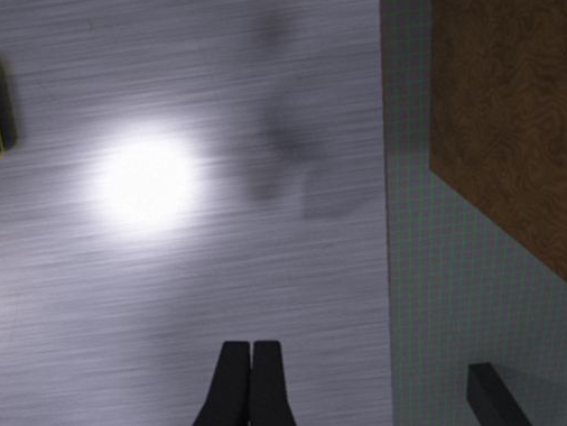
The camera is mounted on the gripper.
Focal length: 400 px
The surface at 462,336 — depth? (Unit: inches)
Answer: approx. 52 in
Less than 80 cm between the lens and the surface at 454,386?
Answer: no
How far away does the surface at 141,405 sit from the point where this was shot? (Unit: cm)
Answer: approx. 27 cm
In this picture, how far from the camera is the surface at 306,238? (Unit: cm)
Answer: approx. 22 cm
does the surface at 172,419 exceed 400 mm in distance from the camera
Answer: no
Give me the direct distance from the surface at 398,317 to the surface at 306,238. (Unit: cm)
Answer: approx. 116 cm
